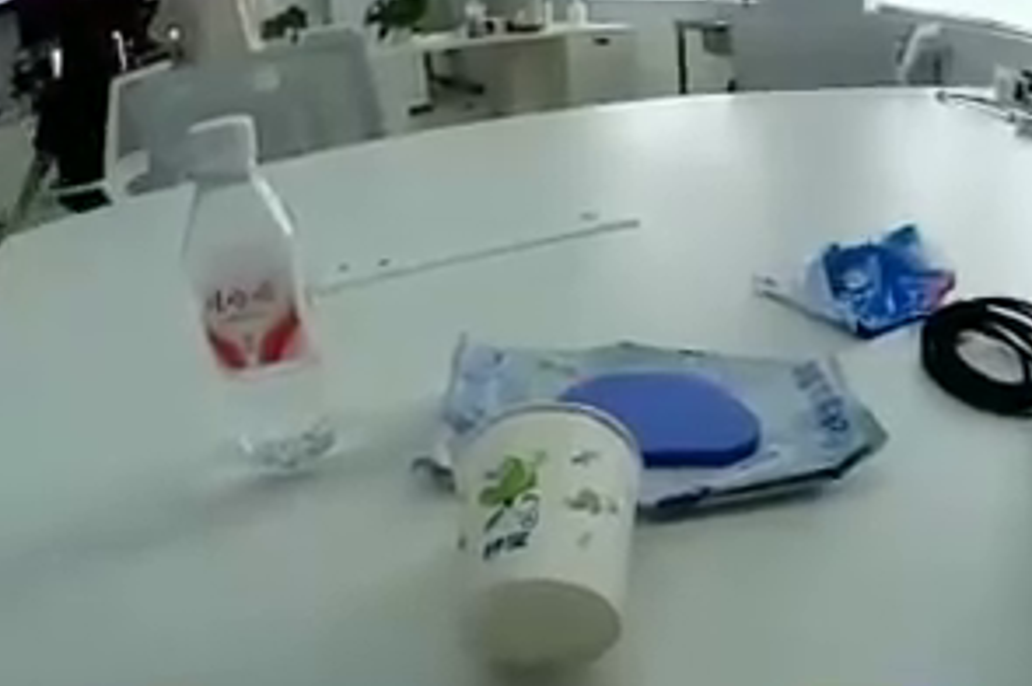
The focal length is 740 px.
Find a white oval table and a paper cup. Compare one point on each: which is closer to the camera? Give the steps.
White oval table: at (61, 579), depth ~ 30.4 cm
Paper cup: at (547, 530), depth ~ 23.4 cm
Comparison: 23.4 < 30.4
Closer to the camera: paper cup
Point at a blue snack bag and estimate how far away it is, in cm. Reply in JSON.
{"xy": [872, 278], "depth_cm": 47.3}
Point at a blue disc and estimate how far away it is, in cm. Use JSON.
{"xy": [680, 418], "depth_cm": 35.9}
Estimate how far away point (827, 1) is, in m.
2.57
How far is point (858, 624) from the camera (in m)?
0.25
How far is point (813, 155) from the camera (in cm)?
85.2
